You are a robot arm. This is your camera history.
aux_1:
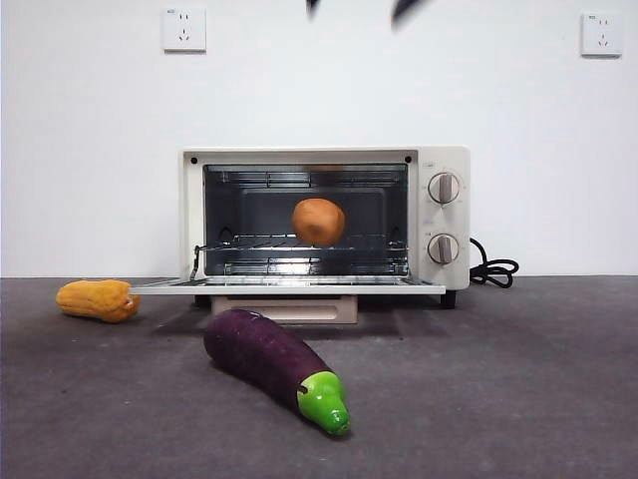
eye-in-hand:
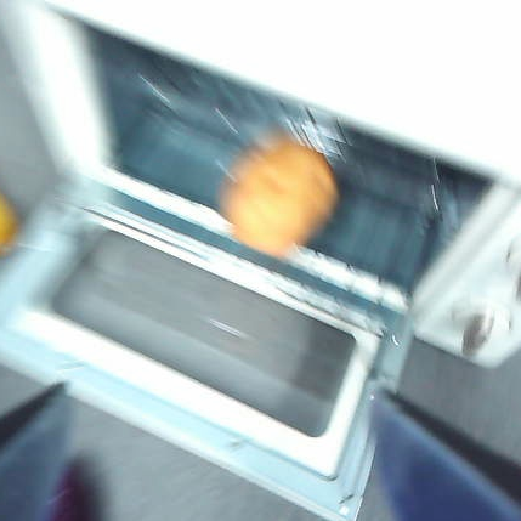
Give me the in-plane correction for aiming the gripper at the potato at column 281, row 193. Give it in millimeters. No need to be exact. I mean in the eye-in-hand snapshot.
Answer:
Right: 32 mm, up: 6 mm
